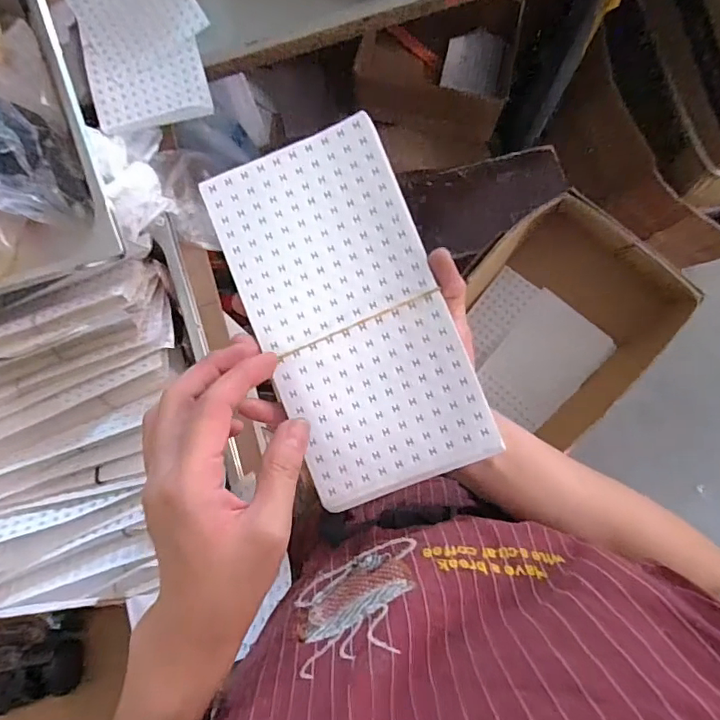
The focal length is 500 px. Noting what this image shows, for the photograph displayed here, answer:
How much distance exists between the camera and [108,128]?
567 mm

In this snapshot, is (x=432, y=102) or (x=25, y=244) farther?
(x=432, y=102)

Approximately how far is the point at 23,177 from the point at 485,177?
67.2 centimetres

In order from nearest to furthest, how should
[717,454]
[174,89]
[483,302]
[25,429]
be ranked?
1. [25,429]
2. [174,89]
3. [483,302]
4. [717,454]

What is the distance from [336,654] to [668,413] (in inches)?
60.34

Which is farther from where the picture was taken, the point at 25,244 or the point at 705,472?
the point at 705,472

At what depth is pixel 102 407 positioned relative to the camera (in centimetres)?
49.7

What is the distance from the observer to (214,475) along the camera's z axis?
253 mm

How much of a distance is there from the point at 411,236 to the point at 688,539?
0.943ft

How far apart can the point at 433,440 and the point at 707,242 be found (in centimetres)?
84.5

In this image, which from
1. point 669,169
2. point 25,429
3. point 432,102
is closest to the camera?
point 25,429

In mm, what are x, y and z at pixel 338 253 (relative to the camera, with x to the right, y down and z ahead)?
(-14, -73, 344)

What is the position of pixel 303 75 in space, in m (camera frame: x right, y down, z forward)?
(-0.126, -0.641, 1.133)

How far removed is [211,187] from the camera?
349mm

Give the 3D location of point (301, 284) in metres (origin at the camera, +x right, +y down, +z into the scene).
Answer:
(-0.040, -0.051, 0.342)

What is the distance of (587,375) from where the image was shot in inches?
28.58

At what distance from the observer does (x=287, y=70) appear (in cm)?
113.5

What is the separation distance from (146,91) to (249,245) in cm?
35.5

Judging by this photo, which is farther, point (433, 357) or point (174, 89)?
point (174, 89)

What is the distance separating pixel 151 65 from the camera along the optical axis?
566mm

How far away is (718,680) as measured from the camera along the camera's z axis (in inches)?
7.30

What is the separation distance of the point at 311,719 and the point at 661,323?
593 mm

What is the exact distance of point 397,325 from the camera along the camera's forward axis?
337 millimetres
